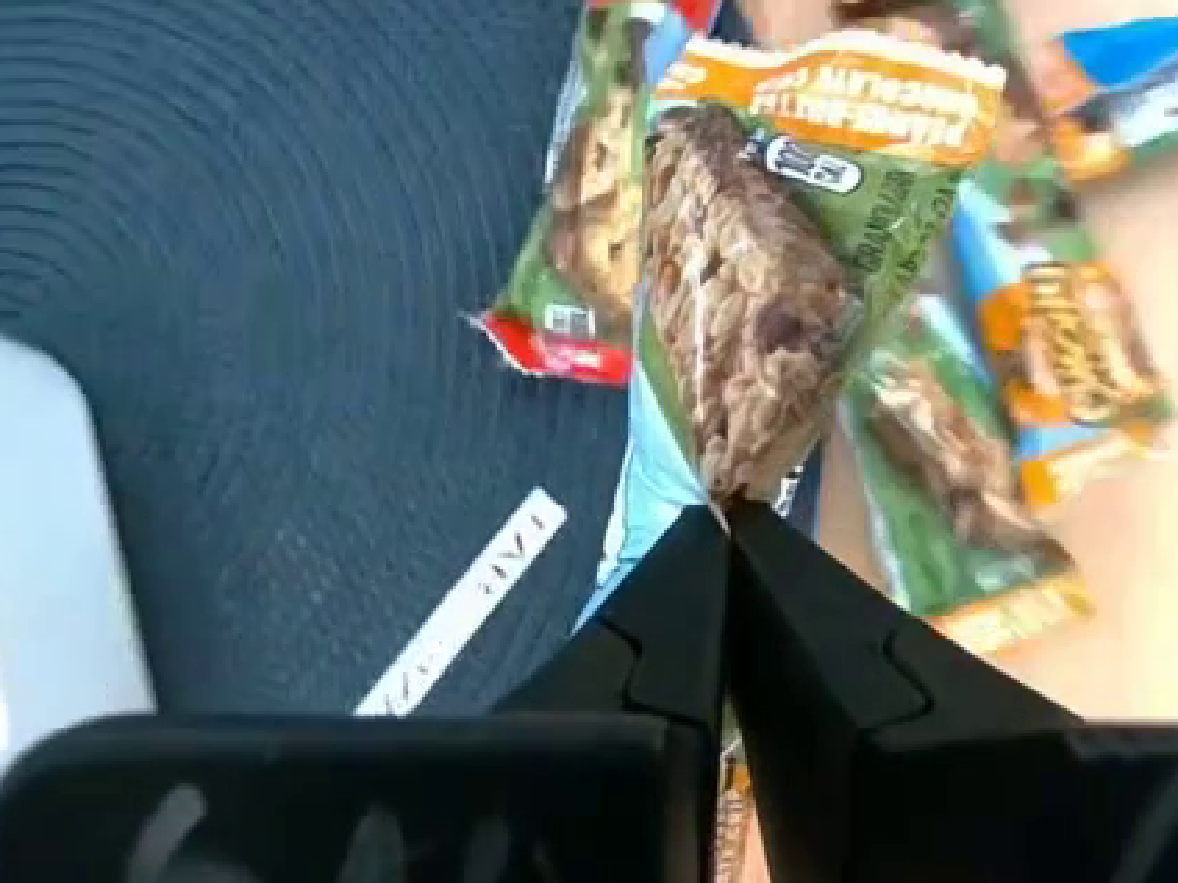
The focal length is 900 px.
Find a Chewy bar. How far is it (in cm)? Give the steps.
Pixel: (748, 284)
Edges: (653, 319), (836, 263)
Size in the image = √((836 − 653)² + (319 − 263)²) = 191 px
Actual size ≈ 2.3 cm
Depth = focal length × actual size / size in the image = 900 × 2.3 / 191 = 10.8 cm
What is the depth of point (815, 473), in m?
0.202
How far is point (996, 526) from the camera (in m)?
0.185
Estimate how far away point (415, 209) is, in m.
0.214
